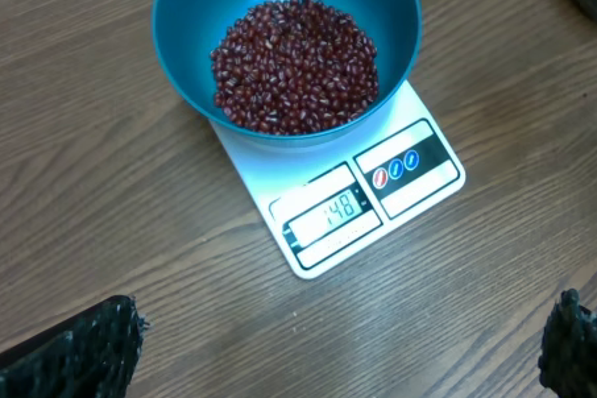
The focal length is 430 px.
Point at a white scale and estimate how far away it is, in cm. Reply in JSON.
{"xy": [338, 190], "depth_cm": 32.2}
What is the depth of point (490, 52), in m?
0.387
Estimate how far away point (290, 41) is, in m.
0.319
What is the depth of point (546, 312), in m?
0.324
